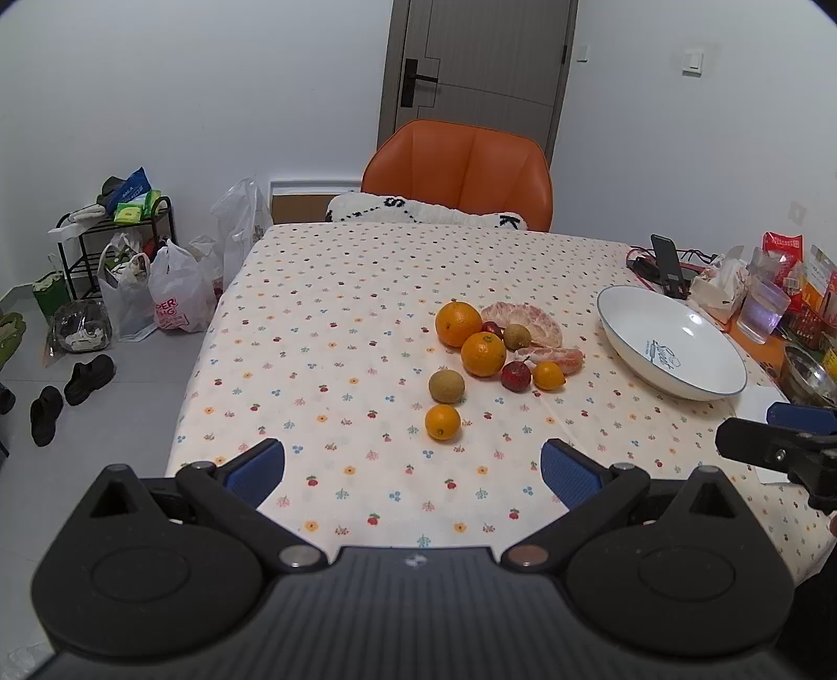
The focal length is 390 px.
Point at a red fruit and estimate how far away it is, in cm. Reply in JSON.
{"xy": [516, 376], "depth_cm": 31.6}
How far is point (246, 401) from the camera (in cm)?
27.7
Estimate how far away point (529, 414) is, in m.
0.30
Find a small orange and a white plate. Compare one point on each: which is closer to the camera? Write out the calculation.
Small orange: pixel (457, 322), depth: about 34.2 cm
White plate: pixel (675, 350), depth: about 40.1 cm
Compare the depths: 34.2 < 40.1
Answer: small orange
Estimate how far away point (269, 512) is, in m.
0.21
